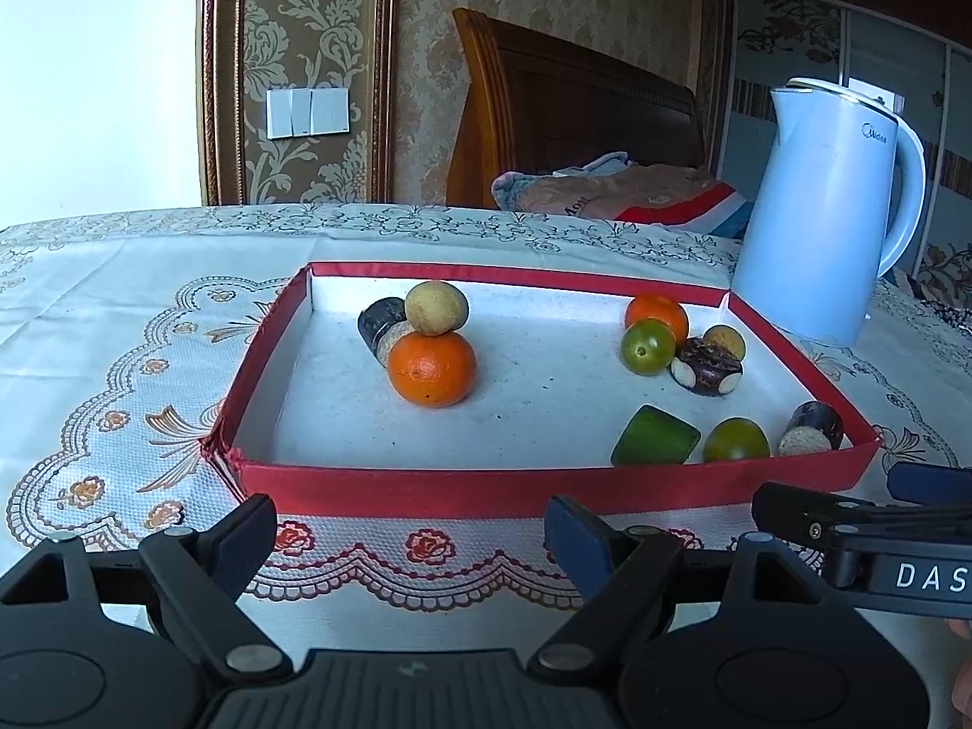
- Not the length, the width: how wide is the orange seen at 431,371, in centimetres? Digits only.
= 4.3
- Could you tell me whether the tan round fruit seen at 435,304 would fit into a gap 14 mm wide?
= No.
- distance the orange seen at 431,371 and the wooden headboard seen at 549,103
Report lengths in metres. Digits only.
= 1.299
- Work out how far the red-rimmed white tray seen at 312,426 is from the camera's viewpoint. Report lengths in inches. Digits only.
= 9.8
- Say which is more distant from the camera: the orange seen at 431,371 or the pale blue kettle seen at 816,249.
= pale blue kettle
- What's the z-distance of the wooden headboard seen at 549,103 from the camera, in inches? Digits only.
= 49.7
